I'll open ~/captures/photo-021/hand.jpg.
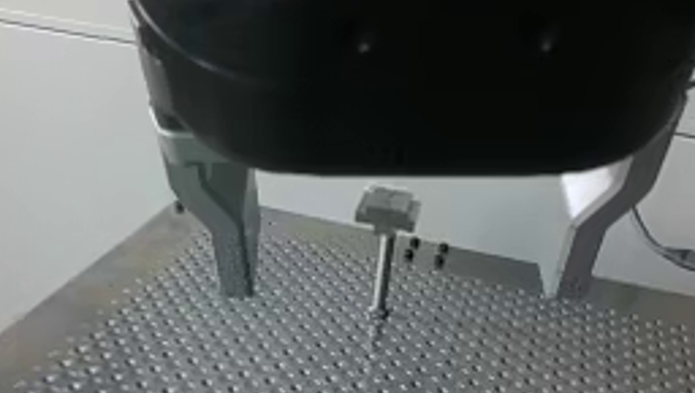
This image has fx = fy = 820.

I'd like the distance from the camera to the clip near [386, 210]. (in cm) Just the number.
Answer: 60.4
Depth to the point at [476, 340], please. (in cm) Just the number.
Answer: 66.7
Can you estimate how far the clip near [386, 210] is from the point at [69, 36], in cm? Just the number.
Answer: 100.0
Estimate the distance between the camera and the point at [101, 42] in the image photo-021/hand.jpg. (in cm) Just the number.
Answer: 140.6
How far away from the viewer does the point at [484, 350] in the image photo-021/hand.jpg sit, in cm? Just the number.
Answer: 65.4
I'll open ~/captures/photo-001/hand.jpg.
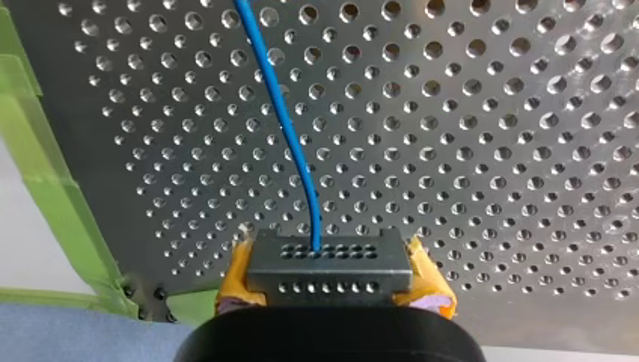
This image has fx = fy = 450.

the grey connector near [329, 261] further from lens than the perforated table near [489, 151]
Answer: no
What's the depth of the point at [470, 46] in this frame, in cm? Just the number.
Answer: 22.1
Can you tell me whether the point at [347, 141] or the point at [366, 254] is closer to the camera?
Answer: point at [366, 254]
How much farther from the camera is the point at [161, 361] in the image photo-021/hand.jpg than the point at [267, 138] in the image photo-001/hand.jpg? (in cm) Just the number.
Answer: 32.3
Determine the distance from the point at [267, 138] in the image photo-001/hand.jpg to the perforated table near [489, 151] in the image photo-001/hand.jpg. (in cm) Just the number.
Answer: 12.7
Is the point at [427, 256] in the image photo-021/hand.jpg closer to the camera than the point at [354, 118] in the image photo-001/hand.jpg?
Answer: no
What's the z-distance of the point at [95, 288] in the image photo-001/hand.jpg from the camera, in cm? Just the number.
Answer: 39.7
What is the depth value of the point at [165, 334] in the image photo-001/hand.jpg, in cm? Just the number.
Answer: 46.5
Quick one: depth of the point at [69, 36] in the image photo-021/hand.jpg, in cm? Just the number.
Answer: 142.0
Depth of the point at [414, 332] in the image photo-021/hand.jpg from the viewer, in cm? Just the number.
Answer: 66.9
